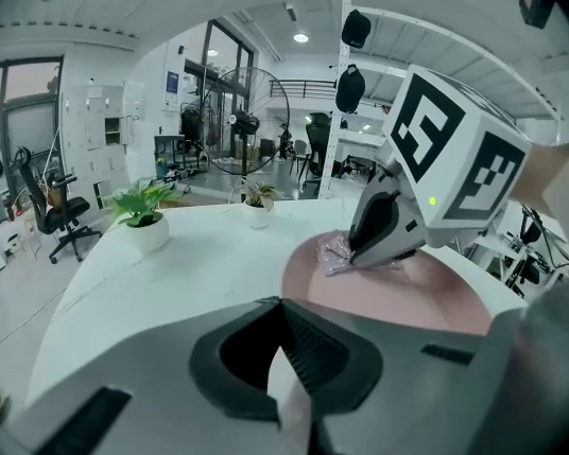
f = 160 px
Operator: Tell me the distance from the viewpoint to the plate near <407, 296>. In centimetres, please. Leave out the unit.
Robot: 17.1
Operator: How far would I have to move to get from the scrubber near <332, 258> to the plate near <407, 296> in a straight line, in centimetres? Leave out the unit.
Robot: 11.3
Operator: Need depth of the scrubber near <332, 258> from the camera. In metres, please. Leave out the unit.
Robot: 0.199
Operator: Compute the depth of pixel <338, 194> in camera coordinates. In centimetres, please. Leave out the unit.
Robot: 98.3
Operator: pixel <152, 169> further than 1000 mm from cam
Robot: Yes.
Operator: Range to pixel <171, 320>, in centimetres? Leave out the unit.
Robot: 11.8
